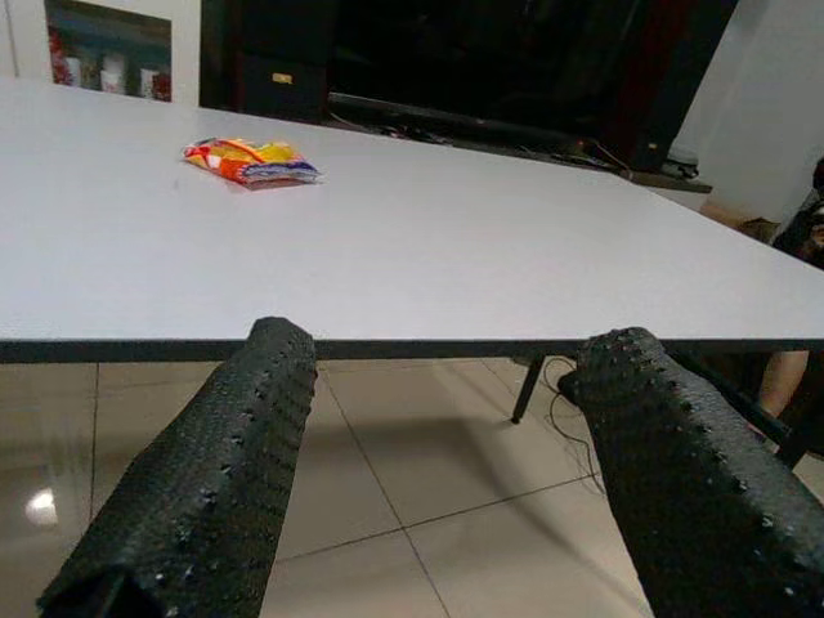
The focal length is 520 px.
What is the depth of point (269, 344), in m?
0.089
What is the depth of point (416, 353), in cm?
34.2
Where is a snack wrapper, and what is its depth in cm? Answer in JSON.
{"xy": [250, 164], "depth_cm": 52.5}
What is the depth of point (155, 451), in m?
0.063
